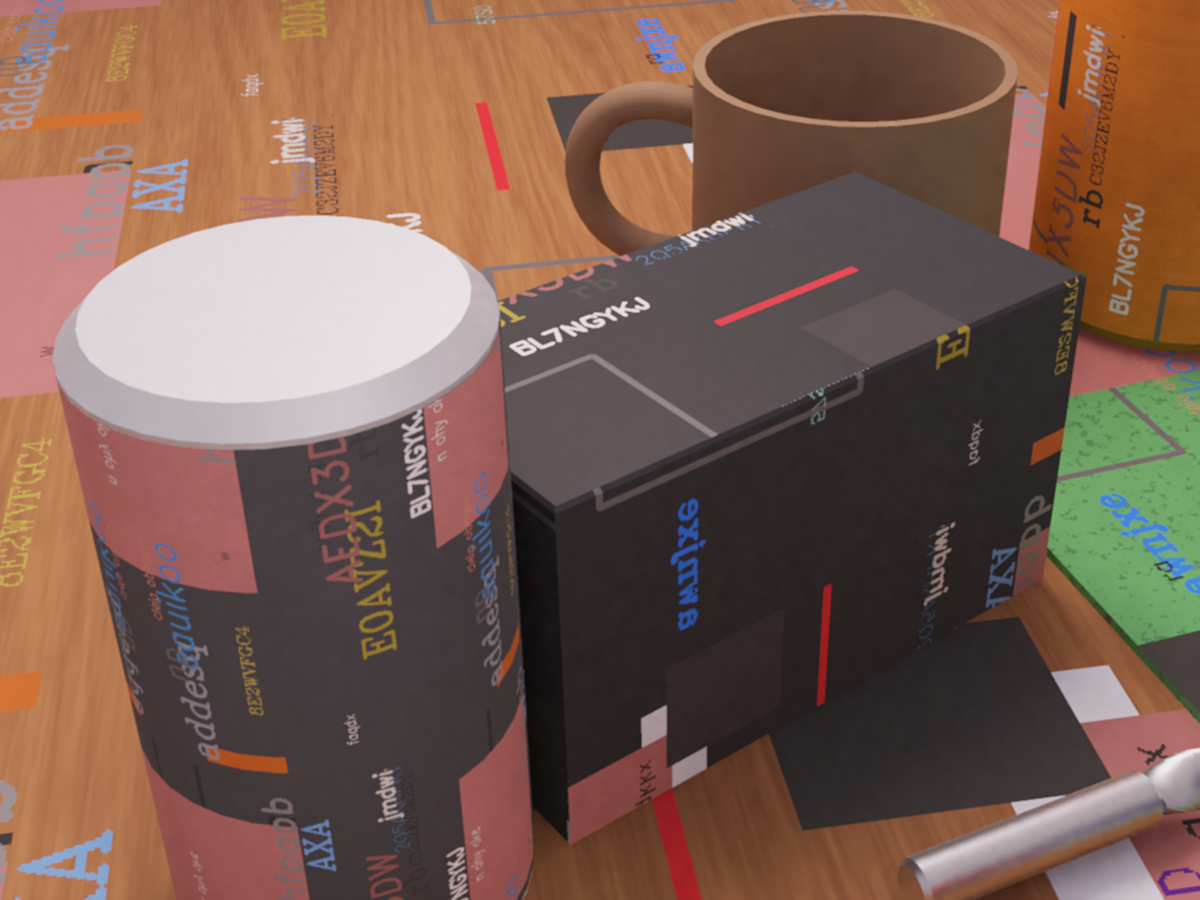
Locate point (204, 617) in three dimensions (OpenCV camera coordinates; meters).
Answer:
(-0.057, 0.024, 0.248)

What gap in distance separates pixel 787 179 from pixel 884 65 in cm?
8.0

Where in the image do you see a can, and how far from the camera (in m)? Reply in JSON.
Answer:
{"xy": [310, 558], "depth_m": 0.241}

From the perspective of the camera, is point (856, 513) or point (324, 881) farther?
point (856, 513)

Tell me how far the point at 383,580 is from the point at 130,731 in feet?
0.44

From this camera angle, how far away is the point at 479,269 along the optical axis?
529 mm

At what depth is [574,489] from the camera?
0.946 ft

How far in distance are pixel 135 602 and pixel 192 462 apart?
0.111 feet

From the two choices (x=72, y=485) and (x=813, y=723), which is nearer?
(x=813, y=723)

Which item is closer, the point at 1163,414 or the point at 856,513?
the point at 856,513

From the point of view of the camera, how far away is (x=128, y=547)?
248 mm

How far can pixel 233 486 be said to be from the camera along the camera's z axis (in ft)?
0.77

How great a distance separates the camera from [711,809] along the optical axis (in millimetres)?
334

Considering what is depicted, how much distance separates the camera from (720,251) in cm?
36.1

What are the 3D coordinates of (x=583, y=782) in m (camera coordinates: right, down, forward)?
(-0.003, 0.062, 0.320)

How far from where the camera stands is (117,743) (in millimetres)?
354

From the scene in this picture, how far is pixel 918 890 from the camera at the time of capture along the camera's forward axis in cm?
30.3

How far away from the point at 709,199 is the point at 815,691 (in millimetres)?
151
